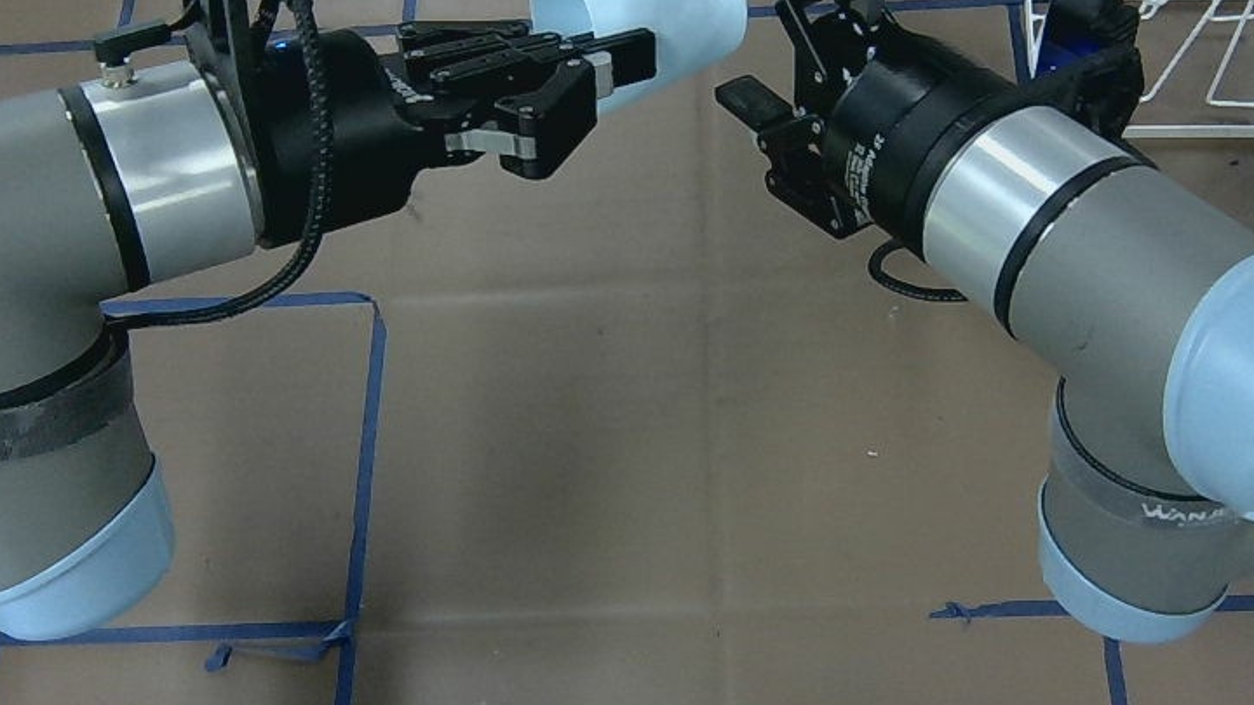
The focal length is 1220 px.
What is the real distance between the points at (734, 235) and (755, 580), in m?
0.25
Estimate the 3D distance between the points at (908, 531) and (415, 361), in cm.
36.5
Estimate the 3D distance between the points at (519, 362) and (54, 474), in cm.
45.2
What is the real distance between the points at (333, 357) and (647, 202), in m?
0.26
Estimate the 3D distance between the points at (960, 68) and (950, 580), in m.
0.43
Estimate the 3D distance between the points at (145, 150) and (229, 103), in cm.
3.2
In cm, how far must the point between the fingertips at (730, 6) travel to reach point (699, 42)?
2.6
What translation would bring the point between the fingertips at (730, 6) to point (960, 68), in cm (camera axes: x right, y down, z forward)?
8.3, 5.1, -11.2
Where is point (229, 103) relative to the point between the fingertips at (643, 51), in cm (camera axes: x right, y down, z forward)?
-14.0, 4.3, -12.0
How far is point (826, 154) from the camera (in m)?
0.48
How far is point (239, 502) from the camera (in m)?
0.83
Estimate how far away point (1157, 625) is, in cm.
47.6
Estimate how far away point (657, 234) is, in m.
0.91
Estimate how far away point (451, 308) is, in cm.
88.9
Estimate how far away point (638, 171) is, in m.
0.93
